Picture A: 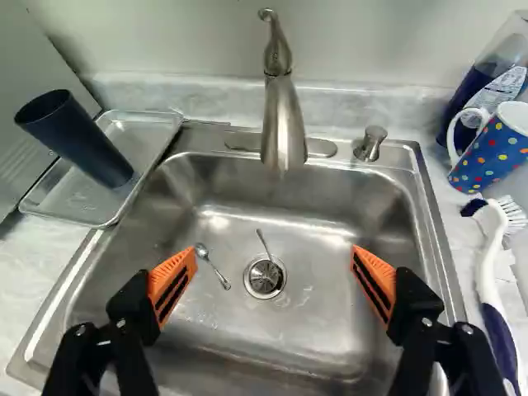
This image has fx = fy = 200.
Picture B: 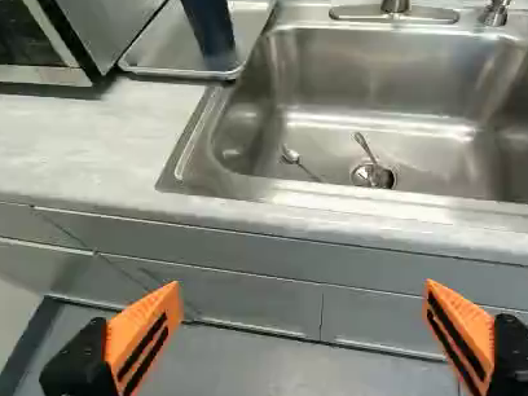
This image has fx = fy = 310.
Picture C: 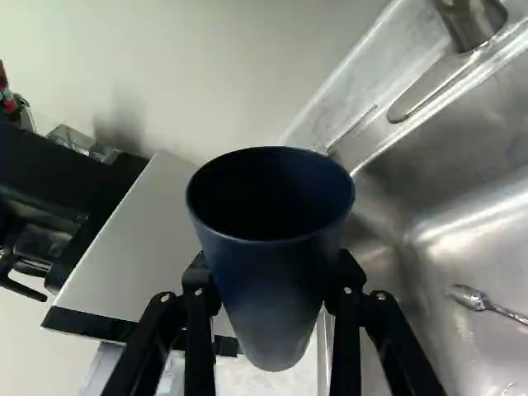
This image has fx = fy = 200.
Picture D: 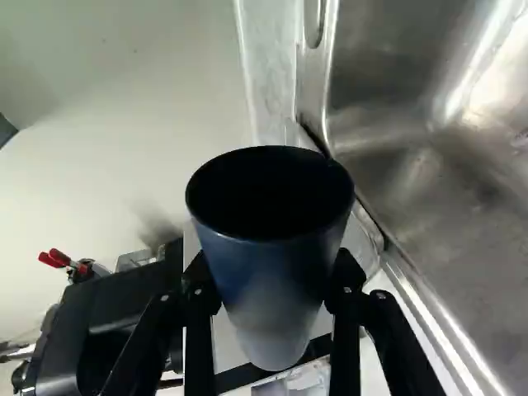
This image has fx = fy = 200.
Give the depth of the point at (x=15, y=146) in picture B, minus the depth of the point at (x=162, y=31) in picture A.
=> 0.153 m.
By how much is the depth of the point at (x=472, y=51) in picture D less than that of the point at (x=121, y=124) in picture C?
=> 0.249 m.
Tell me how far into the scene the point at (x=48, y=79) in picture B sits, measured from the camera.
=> 0.564 m.
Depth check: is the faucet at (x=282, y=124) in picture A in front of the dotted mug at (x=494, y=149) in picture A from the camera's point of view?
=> Yes.
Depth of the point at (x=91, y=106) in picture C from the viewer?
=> 0.467 m.
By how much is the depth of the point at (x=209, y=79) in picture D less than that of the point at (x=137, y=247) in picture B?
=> 0.201 m.
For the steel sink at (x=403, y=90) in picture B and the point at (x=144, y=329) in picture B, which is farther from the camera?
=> The steel sink at (x=403, y=90) in picture B.
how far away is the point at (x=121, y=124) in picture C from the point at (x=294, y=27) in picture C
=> 0.466 m.
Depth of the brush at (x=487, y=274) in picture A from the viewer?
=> 0.272 m.
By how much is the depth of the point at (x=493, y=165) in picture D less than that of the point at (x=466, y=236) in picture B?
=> 0.093 m.
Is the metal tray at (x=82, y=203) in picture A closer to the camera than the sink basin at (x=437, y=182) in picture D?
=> No.
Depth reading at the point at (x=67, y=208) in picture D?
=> 0.481 m.
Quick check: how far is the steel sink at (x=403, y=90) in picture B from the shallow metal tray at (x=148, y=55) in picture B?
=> 0.540 m.
